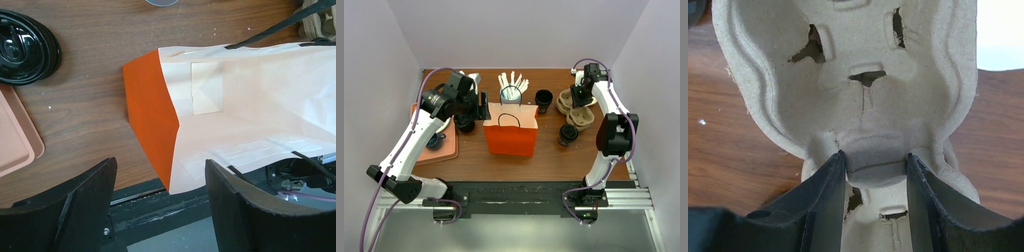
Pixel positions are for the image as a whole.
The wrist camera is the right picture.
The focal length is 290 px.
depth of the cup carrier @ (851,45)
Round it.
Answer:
Estimated at 15 centimeters.
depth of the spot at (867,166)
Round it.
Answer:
Estimated at 14 centimeters.
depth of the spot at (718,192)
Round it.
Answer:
Estimated at 29 centimeters.
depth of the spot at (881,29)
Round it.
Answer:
Estimated at 15 centimeters.
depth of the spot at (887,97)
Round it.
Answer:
Estimated at 15 centimeters.
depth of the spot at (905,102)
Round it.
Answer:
Estimated at 15 centimeters.
